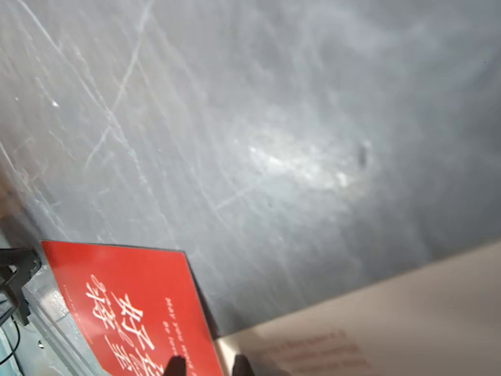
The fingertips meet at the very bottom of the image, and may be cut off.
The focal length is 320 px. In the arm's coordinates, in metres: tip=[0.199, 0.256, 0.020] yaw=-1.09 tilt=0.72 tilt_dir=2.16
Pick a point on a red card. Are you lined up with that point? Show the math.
Red card: at (128, 290)
Spot straight below the gripper: (231, 346)
Error right in the image ≈ -0.055 m
Error up in the image ≈ -0.014 m (measured in the arm's xy plane; from this camera angle, the point appears above the landing spot)
Image right, in the arm's axes = (cos(yaw), sin(yaw)) = (cos(-1.09), sin(-1.09)) = (0.462, -0.887)
Image up, in the arm's axes = (-sin(yaw), cos(yaw)) = (0.887, 0.462)
Move = error right × image right + error up × image up = -0.055 × (0.462, -0.887) + (-0.014) × (0.887, 0.462) = (-0.038, 0.042) m
Goal = tip + move = (0.199, 0.256) + (-0.038, 0.042) = (0.161, 0.298) m
Distance to move = √((-0.038)² + 0.042²) = 0.057 m
Lined up (within 0.02 m)? 0.057 ≥ 0.02, so no
